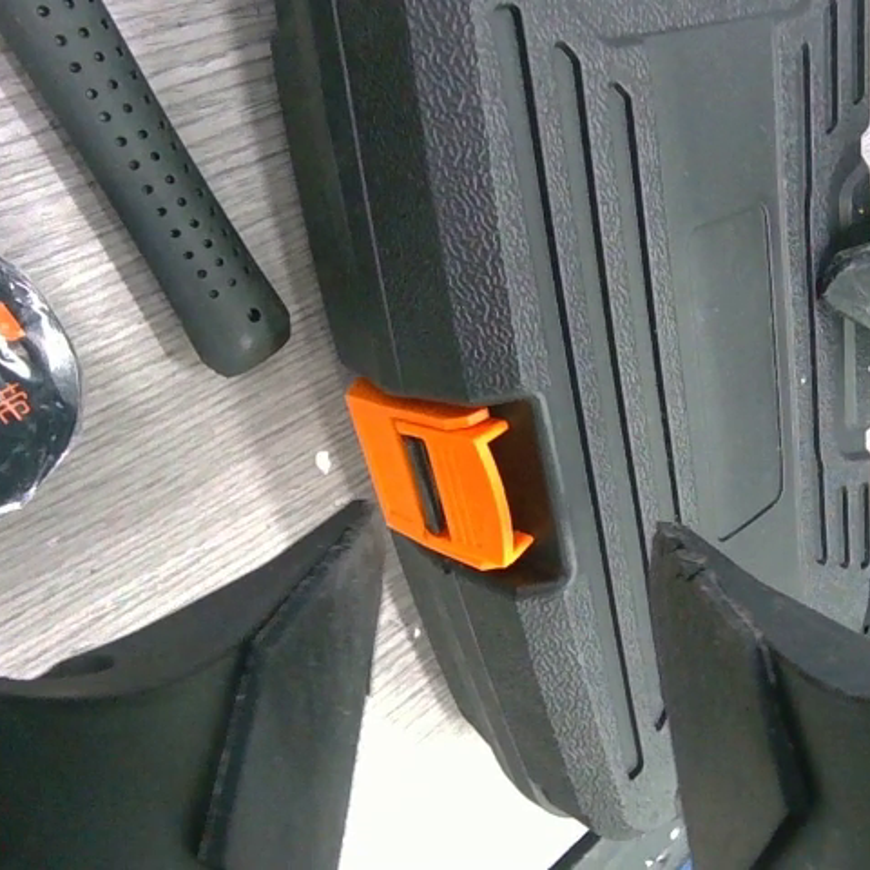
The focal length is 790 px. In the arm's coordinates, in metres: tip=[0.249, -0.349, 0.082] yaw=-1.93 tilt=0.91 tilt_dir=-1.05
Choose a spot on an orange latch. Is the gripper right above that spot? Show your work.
Orange latch: pixel (426, 439)
Spot straight below the gripper: (473, 516)
Gap right in the image: about -0.006 m
Gap up in the image: about 0.016 m
Image right, in the arm's axes = (cos(yaw), sin(yaw)) = (cos(-1.93), sin(-1.93)) = (-0.352, -0.936)
Image up, in the arm's axes = (-sin(yaw), cos(yaw)) = (0.936, -0.352)
Move = gap right * image right + gap up * image up = -0.006 * (-0.352, -0.936) + 0.016 * (0.936, -0.352) = (0.017, 0.000) m
Target = tip + move = (0.249, -0.349) + (0.017, 0.000) = (0.266, -0.349) m
Distance to move = sqrt(0.017^2 + 0.000^2) = 0.017 m
Lined up (within 0.02 m)? 0.017 < 0.02, so yes
